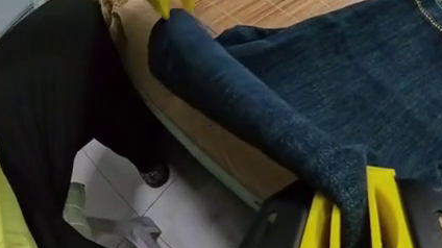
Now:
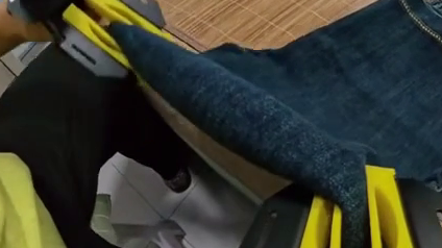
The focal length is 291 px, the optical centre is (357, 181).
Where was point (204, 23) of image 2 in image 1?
[206, 0]
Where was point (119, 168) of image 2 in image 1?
[92, 157]
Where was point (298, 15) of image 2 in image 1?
[306, 1]
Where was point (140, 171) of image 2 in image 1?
[114, 161]
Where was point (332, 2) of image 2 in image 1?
out of view
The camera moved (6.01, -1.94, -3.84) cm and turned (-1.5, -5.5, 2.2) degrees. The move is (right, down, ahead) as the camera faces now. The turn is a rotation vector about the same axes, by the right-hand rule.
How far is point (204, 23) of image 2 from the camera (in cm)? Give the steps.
Match in image 1: (206, 0)
Lens distortion: too large to triangulate
Estimated depth ≈ 51.9 cm
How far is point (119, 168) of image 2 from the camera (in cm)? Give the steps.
Match in image 1: (92, 157)
Lens distortion: too large to triangulate
Estimated depth ≈ 103.7 cm
